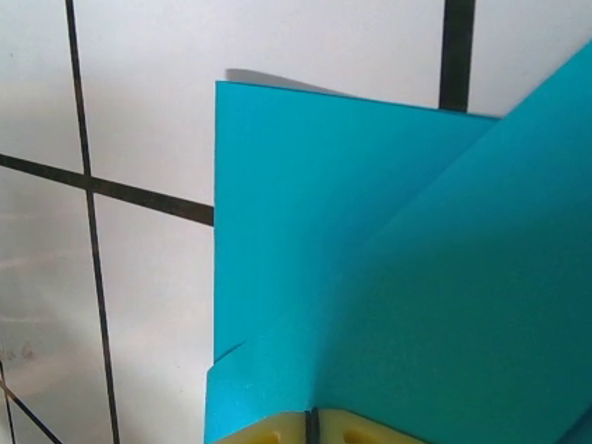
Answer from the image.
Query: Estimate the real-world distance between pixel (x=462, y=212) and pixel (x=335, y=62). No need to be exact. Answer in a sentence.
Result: The actual distance between pixel (x=462, y=212) and pixel (x=335, y=62) is close to 3cm.
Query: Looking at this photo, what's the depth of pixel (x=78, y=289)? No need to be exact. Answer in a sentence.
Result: In camera coordinates, pixel (x=78, y=289) has a depth of 16cm.
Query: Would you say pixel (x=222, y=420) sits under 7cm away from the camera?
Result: no
